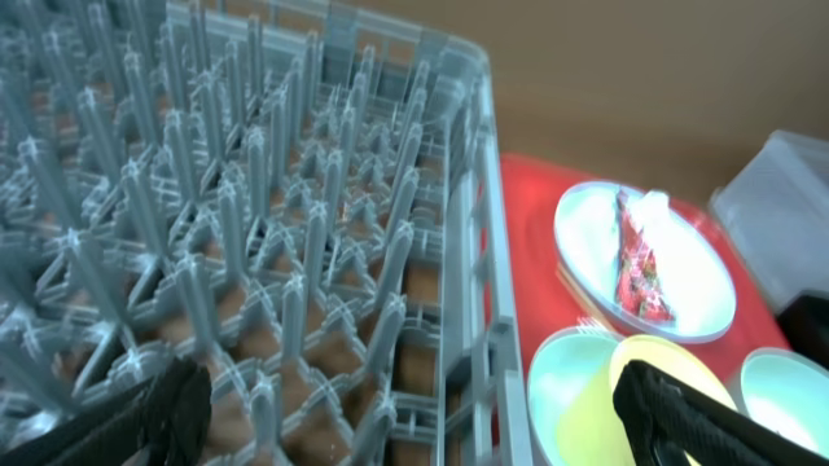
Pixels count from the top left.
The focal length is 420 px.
[INFO] claw tip to the plate @ (694, 278) distance: 17.0 in.
